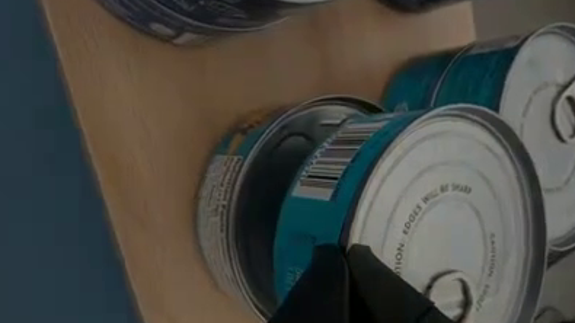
**Question:** From the camera, how far is the teal-labelled can located at x=441, y=217?
**Answer:** Approximately 12.8 cm.

**Question:** What's the distance from my viewpoint to pixel x=513, y=224?
**Answer:** Roughly 14.4 cm from the viewpoint.

**Question:** What's the z-distance of pixel x=255, y=246 from the camera?
**Answer:** I'd estimate 14.9 cm.

